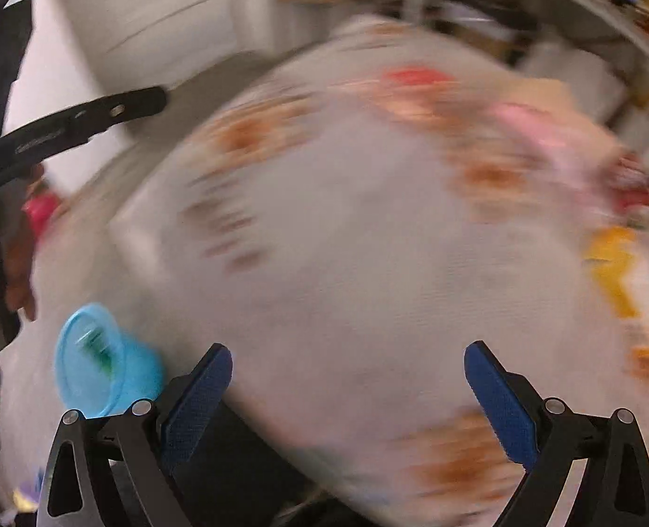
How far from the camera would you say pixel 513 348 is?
0.562 ft

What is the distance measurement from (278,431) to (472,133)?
1.089 feet

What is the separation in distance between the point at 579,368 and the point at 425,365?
0.474 feet

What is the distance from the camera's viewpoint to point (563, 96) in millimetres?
309

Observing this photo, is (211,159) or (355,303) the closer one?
(355,303)

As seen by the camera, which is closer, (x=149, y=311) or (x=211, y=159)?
(x=211, y=159)

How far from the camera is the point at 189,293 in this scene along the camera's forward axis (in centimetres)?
20.2

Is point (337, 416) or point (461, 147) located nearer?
point (337, 416)

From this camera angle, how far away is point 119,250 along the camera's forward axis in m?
0.770

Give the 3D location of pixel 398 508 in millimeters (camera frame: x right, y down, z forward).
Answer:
(45, 159, 131)

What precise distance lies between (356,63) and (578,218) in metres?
0.340

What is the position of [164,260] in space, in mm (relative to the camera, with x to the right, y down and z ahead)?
(-134, -3, 214)

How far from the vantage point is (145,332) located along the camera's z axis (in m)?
0.659

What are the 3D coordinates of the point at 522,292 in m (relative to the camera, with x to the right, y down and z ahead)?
(0.159, 0.023, 0.192)

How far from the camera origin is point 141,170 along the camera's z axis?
91.0 cm

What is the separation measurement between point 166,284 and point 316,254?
12.3 centimetres

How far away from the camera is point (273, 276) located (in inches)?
8.07

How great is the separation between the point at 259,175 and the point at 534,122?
0.360 metres

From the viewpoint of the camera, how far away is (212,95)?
107.1 centimetres

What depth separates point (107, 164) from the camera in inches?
37.79

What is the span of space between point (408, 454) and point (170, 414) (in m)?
0.152

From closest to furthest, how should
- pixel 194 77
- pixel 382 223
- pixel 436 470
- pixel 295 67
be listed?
1. pixel 436 470
2. pixel 382 223
3. pixel 295 67
4. pixel 194 77

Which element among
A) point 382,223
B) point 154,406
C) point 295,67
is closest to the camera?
point 154,406
